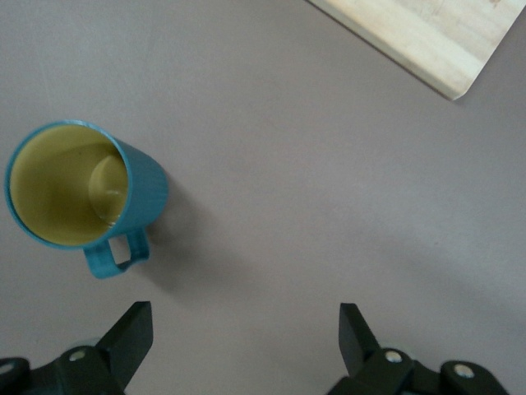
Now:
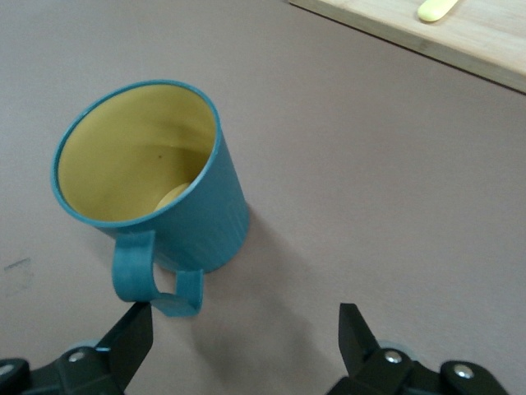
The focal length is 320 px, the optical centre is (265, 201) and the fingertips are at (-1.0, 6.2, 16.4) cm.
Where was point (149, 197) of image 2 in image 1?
[83, 174]
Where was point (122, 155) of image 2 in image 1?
[50, 165]
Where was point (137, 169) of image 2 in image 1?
[67, 165]
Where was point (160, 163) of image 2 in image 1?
[82, 156]
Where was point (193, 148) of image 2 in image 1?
[104, 142]
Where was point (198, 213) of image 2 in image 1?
[135, 215]
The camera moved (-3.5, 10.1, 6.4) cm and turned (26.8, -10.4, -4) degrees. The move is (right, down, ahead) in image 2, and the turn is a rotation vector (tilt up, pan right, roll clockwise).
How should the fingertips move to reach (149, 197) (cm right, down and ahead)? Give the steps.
Match in image 1: (83, 174)
Lens distortion: small
With the camera's turn undone = (83, 174) rotated by (-26.8, 10.4, 4) degrees = (143, 315)
Shift in y = 315 - 197 = 118 px
Pixels from centre = 315 - 201 = 114 px
Depth = (focal length * move down - pixels from centre * move ahead) / shift = (320 * 10.1 - 114 * 6.4) / 118 = (3232 - 729.6) / 118 = 2502.4 / 118 = 21.2 cm
Right of the camera = (x - centre x) * depth / focal length = (149 - 265) * 21.2 / 320 = -7.7 cm
Down from the camera = (y - centre y) * depth / focal length = (197 - 201) * 21.2 / 320 = -0.3 cm
From the fingertips = (right, down, depth) - fingertips = (-7.7, -0.3, 21.2) - (-1.0, 6.2, 16.4) = (-6.7, -6.5, 4.8) cm
Would the fingertips close on that exact spot? no
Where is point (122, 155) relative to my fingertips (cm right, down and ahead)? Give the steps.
Match in image 1: (50, 165)
Lens distortion: small
With the camera's turn undone = (50, 165) rotated by (-26.8, 10.4, 4) degrees = (116, 303)
Shift in y = 303 - 155 = 148 px
Pixels from centre = 303 - 201 = 102 px
Depth = (focal length * move down - pixels from centre * move ahead) / shift = (320 * 10.1 - 102 * 6.4) / 148 = (3232 - 652.8) / 148 = 2579.2 / 148 = 17.4 cm
Right of the camera = (x - centre x) * depth / focal length = (122 - 265) * 17.4 / 320 = -7.8 cm
Down from the camera = (y - centre y) * depth / focal length = (155 - 201) * 17.4 / 320 = -2.5 cm
From the fingertips = (right, down, depth) - fingertips = (-7.8, -2.5, 17.4) - (-1.0, 6.2, 16.4) = (-6.8, -8.7, 1.0) cm
Would the fingertips close on that exact spot? no
